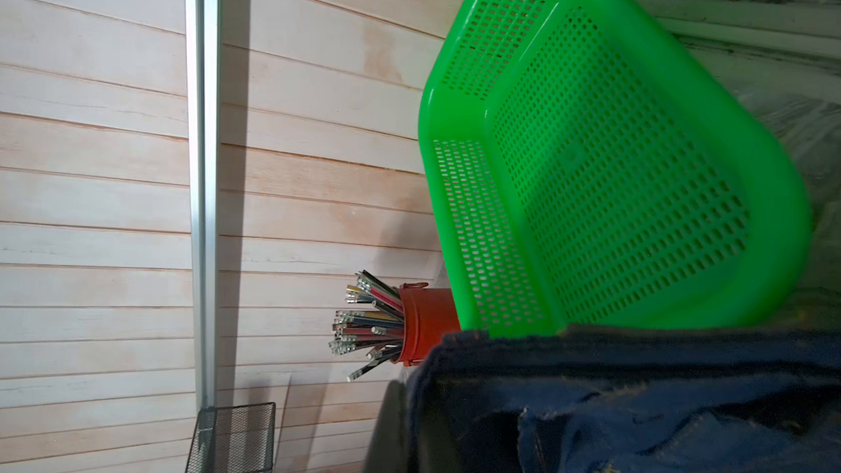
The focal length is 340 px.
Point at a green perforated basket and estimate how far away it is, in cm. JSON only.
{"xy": [620, 203], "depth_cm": 30.2}
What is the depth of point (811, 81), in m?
0.20
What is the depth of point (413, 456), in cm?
6.9
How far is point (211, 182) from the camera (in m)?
0.43
